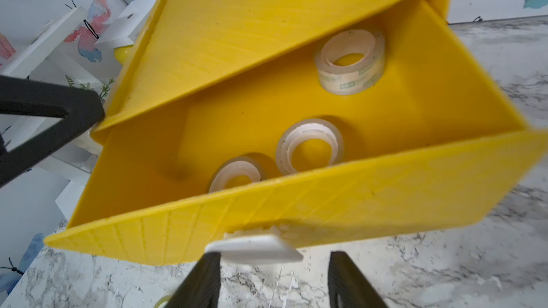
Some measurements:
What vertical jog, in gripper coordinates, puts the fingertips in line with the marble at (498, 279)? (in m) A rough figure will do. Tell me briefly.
Move 0.10 m down.
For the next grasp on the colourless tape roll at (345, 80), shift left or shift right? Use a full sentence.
With respect to the fingers, the colourless tape roll at (345, 80) is located on the right.
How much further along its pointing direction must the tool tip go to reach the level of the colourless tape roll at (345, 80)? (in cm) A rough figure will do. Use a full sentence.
To be level with the colourless tape roll at (345, 80), the gripper must still advance 9 cm.
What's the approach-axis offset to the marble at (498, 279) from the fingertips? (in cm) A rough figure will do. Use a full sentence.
In the gripper's forward direction, the gap from the tips to the marble at (498, 279) measures 6 cm.
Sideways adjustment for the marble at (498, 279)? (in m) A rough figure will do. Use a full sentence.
The off-center distance of the marble at (498, 279) from the gripper centerline is 0.19 m to the right.
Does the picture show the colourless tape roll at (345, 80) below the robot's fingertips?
No.
